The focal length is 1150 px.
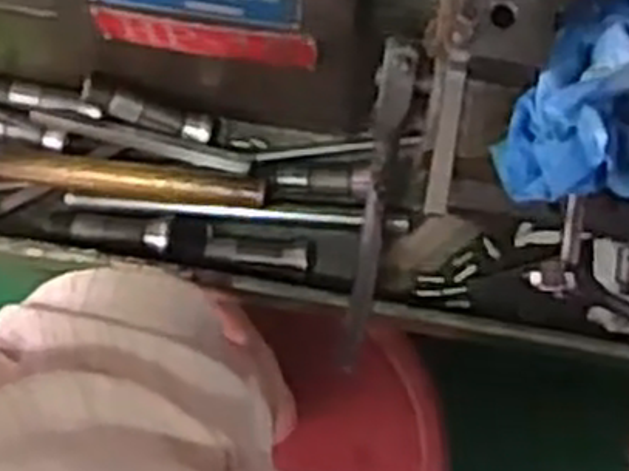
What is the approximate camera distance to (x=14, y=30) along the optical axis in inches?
24.39

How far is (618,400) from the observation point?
1218 millimetres

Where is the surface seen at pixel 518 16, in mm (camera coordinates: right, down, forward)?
(76, -82, 428)

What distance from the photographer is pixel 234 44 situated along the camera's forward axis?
21.75 inches

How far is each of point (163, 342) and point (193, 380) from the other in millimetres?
24

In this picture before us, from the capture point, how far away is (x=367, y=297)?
61.3 cm

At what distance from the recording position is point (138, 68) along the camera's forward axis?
639mm

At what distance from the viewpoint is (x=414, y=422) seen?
951mm

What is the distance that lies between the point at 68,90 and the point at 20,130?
3.6cm

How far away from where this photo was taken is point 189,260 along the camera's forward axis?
637 millimetres

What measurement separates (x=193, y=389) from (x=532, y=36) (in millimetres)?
220

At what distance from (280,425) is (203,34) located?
45.6cm

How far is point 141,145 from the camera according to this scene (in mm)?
663

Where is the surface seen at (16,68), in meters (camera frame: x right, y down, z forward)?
(-0.170, -0.095, 0.648)

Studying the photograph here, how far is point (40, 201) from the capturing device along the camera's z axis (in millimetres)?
666

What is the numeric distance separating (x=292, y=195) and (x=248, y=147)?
40mm

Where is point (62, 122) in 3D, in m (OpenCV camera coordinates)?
(-0.146, -0.065, 0.659)

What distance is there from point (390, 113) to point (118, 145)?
0.19 meters
